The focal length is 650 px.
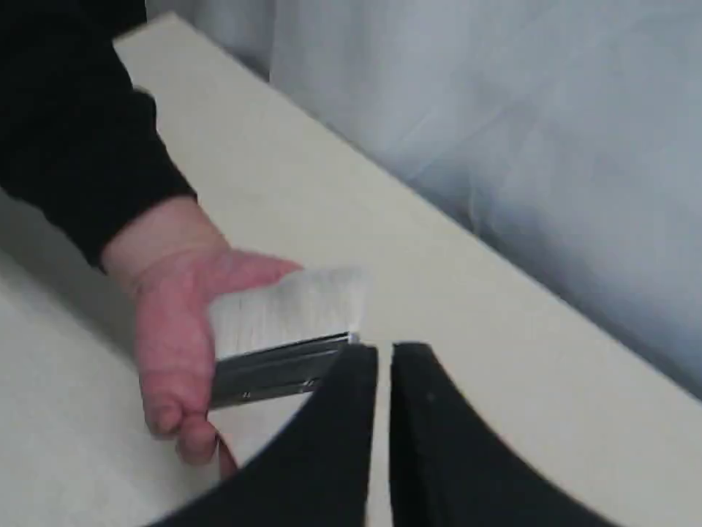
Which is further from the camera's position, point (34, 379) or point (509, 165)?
point (509, 165)

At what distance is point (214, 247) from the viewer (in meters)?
0.356

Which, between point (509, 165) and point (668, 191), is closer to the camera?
point (668, 191)

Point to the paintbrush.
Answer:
(285, 344)

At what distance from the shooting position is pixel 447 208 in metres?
0.698

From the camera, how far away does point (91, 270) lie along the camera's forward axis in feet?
1.857

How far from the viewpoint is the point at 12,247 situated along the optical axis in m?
0.569

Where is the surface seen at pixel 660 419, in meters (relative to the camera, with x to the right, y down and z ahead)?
(0.266, 0.133, 0.559)

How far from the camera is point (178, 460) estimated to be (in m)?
0.482

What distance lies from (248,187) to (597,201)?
328 millimetres

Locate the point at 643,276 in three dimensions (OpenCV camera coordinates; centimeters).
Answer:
(26.4, 1.2, 58.5)

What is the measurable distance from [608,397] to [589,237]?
143 mm

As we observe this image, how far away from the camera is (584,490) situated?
0.511 m

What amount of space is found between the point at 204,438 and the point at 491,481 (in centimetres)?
24.8

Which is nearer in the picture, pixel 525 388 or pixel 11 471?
pixel 11 471

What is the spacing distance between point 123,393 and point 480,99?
0.387 metres

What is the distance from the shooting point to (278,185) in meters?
0.656

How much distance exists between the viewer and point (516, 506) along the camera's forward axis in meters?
0.066
